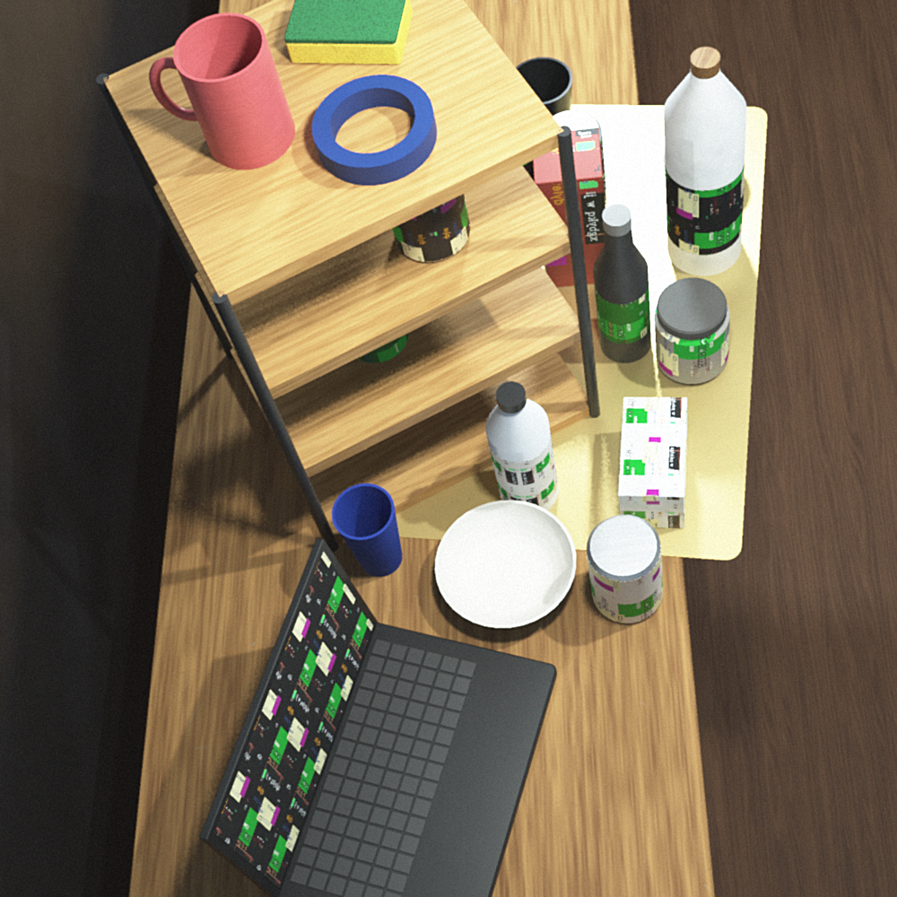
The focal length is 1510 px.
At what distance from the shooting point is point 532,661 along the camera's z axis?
5.113ft

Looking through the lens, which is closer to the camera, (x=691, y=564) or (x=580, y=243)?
(x=580, y=243)

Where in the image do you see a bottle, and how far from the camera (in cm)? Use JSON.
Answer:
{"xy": [704, 168], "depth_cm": 162.6}

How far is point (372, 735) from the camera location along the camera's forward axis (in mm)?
1541

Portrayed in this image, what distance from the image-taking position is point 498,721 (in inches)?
60.25

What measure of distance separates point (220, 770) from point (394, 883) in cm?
22.5

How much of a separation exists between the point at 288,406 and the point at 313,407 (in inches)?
1.07

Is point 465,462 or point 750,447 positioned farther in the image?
point 750,447

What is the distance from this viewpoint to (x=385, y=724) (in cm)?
154.5

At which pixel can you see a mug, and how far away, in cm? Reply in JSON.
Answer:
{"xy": [237, 102], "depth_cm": 127.5}

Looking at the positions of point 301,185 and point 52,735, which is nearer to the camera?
point 301,185

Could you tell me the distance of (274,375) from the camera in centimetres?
141.2

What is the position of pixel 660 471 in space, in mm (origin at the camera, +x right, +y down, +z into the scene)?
(222, 24, 1582)

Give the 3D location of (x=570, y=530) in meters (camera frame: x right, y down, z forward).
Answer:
(0.132, 0.089, 1.642)

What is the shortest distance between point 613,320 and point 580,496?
0.20 meters

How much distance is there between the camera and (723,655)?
7.633ft

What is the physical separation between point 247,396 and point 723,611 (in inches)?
36.76

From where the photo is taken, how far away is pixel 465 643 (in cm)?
158.1

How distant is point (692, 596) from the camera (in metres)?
2.38
